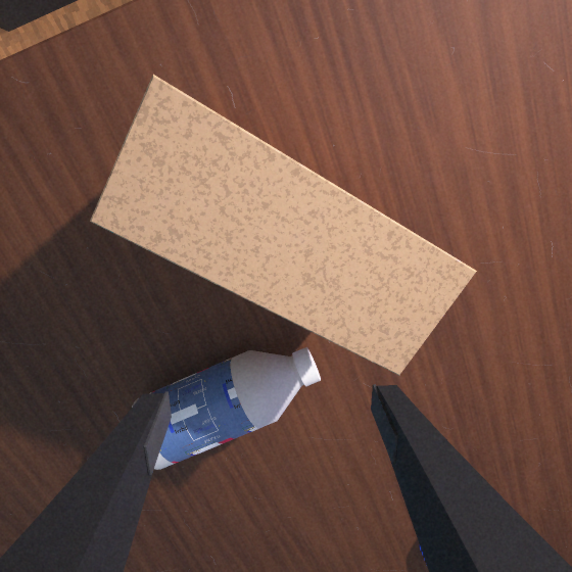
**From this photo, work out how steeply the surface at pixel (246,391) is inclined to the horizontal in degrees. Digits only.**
32

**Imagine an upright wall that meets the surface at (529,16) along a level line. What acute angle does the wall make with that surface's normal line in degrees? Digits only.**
0

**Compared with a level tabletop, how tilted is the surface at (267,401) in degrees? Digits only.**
30

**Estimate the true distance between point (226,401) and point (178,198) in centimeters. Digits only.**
18.3

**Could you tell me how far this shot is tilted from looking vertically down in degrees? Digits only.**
20

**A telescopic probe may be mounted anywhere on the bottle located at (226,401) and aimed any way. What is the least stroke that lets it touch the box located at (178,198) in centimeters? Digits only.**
5.3

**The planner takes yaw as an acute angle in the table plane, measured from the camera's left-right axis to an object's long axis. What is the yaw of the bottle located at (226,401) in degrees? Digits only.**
24

